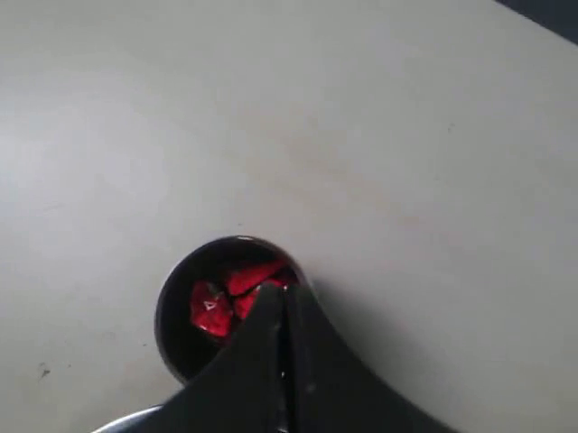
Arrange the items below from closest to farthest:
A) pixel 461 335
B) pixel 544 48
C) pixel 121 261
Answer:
1. pixel 461 335
2. pixel 121 261
3. pixel 544 48

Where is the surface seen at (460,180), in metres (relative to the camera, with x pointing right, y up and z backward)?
(0.105, 0.010, -0.273)

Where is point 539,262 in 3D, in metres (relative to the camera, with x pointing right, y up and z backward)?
(0.144, -0.037, -0.257)

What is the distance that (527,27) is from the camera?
0.300 m

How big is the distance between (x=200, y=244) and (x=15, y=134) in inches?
5.91

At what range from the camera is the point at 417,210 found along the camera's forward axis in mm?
270

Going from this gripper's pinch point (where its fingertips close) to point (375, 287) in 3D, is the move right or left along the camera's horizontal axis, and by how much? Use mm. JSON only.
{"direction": "right", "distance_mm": 51}

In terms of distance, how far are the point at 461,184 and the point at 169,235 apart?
18.2 cm

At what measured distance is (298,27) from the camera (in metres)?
0.312

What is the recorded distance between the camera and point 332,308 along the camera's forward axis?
257 millimetres

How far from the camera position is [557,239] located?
0.260 metres

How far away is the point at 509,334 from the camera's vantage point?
247 mm

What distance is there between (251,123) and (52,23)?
16.9 centimetres

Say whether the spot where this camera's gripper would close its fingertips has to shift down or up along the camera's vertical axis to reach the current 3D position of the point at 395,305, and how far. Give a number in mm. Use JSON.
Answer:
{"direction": "down", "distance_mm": 30}

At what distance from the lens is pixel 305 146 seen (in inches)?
11.25

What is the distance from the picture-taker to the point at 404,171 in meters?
0.277

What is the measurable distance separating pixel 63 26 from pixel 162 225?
171mm

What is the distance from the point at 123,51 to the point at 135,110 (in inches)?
1.88

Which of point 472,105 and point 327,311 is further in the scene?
point 472,105

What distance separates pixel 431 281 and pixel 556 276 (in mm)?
70

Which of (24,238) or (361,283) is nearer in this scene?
(361,283)

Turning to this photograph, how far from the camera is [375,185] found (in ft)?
0.904

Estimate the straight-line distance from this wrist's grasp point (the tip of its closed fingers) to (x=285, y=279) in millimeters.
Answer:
80

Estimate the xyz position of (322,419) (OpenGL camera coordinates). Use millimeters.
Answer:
(5, -30, -61)

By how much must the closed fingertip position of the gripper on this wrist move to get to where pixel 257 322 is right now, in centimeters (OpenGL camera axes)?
(-0.6, 0.6, 2.7)

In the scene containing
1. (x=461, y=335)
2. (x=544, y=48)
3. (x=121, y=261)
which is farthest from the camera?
(x=544, y=48)

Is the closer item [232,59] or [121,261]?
[121,261]
